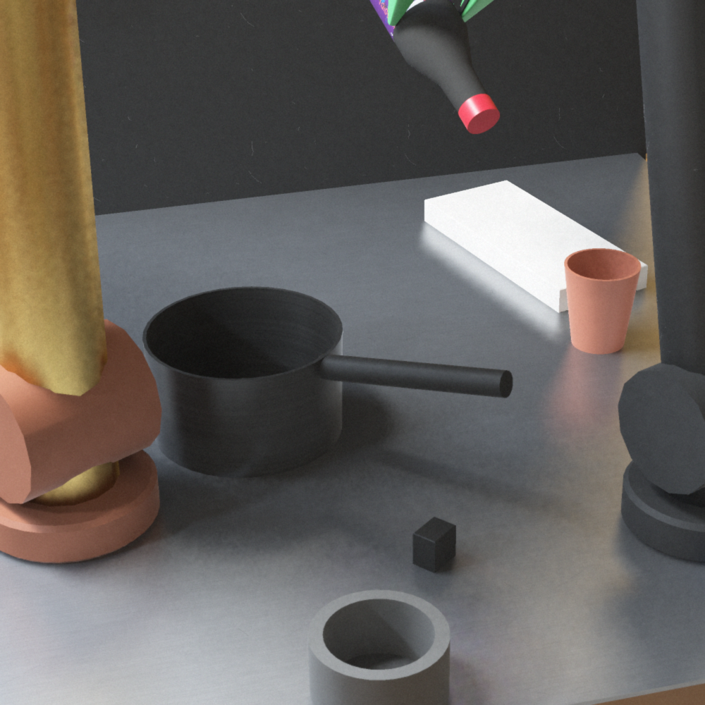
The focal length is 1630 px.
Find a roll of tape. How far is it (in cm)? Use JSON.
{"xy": [378, 634], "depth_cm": 115.0}
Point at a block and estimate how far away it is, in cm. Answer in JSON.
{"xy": [434, 544], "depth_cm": 122.6}
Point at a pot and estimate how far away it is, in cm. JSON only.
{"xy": [275, 405], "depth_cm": 133.1}
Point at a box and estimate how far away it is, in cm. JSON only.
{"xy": [517, 237], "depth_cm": 170.7}
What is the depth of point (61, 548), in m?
1.25
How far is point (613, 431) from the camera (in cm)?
141.4
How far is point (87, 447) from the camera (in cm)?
123.4
